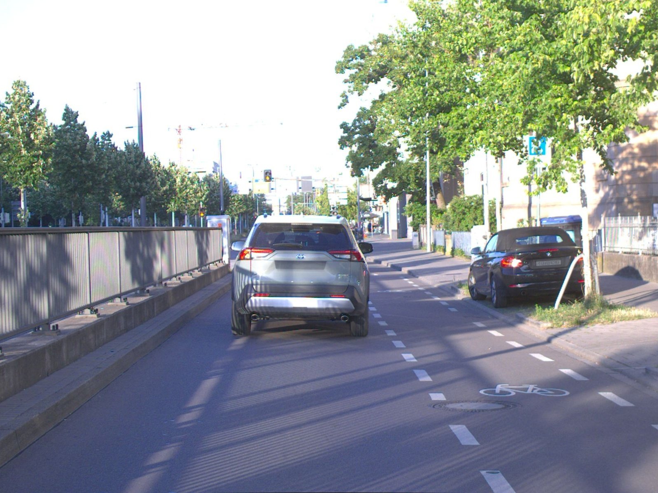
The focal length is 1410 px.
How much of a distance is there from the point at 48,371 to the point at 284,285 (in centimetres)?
618

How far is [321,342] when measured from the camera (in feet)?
59.7

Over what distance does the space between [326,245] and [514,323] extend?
5.10 metres

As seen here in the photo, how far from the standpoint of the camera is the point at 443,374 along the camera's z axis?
46.5 ft

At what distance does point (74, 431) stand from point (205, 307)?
41.5 feet

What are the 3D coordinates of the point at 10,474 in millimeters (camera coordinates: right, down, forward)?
(-1907, 1357, 8436)

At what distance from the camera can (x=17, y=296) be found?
38.0 ft

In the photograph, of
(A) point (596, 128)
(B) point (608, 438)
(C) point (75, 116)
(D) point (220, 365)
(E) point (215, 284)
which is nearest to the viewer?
(B) point (608, 438)

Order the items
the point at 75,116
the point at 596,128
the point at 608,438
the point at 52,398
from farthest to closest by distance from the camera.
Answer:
the point at 75,116
the point at 596,128
the point at 52,398
the point at 608,438

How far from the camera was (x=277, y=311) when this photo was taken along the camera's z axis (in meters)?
17.8

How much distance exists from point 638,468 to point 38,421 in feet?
13.2

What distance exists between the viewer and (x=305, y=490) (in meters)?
7.99

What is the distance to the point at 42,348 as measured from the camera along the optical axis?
11.9 m

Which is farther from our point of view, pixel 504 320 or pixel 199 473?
pixel 504 320

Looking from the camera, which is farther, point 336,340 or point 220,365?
point 336,340

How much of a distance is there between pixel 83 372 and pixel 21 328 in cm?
119

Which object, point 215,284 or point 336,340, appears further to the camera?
point 215,284

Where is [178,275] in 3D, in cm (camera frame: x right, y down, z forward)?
(-258, 48, 2408)

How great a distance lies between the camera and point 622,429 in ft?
34.7

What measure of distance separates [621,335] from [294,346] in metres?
4.25

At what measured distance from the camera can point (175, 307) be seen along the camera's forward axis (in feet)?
71.7

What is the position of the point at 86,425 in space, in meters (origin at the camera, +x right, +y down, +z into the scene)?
(-1.82, 1.33, 10.56)

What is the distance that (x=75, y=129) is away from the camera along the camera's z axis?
57.3 meters
